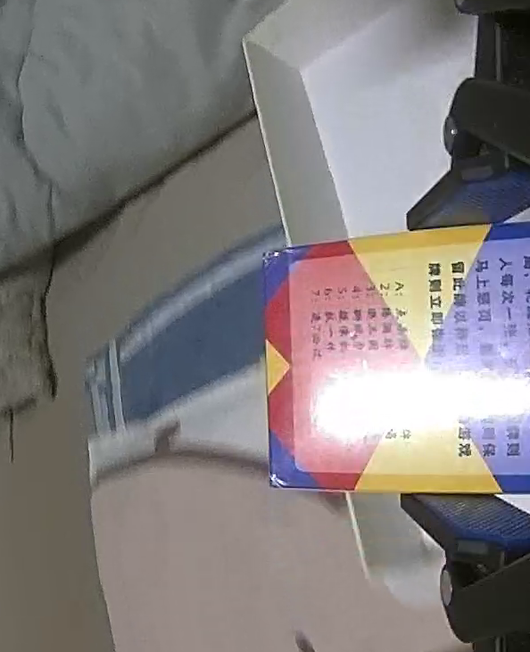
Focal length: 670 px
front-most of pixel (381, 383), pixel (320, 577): Pixel (381, 383)
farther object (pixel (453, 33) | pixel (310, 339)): Pixel (453, 33)
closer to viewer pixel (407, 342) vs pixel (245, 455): Pixel (407, 342)
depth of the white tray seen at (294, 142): 14.5 inches
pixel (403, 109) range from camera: 13.8 inches
